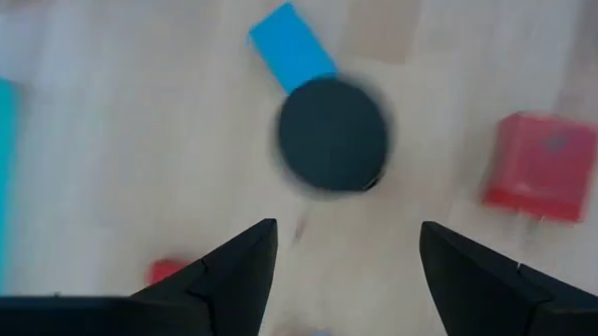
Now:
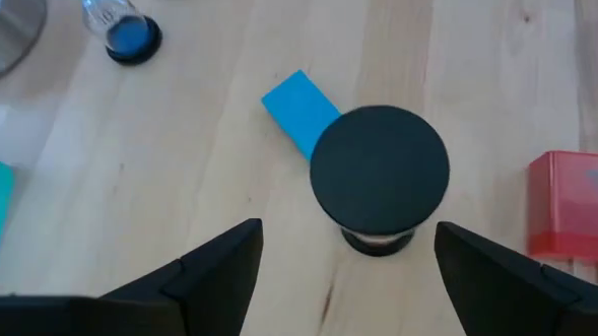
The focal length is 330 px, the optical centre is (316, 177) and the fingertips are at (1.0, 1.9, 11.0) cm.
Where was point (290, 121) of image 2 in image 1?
[276, 59]
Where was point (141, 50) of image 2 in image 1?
out of view
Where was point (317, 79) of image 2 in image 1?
[305, 13]
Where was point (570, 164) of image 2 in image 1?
[532, 130]
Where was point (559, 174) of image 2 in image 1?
[521, 138]
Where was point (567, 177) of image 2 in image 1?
[527, 140]
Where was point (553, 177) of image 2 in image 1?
[515, 140]
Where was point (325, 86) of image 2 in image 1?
[313, 21]
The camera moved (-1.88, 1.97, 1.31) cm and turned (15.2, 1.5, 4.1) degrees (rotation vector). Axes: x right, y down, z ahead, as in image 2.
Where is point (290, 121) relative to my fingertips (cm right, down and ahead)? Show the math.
Match in image 1: (276, 59)
Lens distortion: small
With the camera's turn undone = (276, 59) rotated by (-15.2, -1.5, -4.1) degrees = (265, 154)
Shift in y = 154 - 121 = 33 px
Pixels from centre = 154 - 177 = -23 px
Depth = (focal length * move down - pixels from centre * move ahead) / shift = (330 * 1.97 - (-23) * 1.31) / 33 = (650.1 - (-30.13)) / 33 = 680.23 / 33 = 20.6 cm
Right of the camera = (x - centre x) * depth / focal length = (290 - 316) * 20.6 / 330 = -1.6 cm
Down from the camera = (y - centre y) * depth / focal length = (121 - 177) * 20.6 / 330 = -3.5 cm
From the fingertips = (right, down, depth) - fingertips = (-1.6, -3.5, 20.6) - (1.0, 1.9, 11.0) = (-2.6, -5.4, 9.6) cm
Would the fingertips close on that exact spot? no
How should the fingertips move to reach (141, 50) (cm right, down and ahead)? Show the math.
Match in image 1: out of view, so can't triangulate
Depth ≈ 26.0 cm
Right of the camera ≈ -14.0 cm
Down from the camera ≈ -10.1 cm
From the fingertips = (right, down, depth) - fingertips = (-14.0, -10.1, 26.0) - (1.0, 1.9, 11.0) = (-15.0, -12.0, 15.0) cm
Would the fingertips close on that exact spot? no
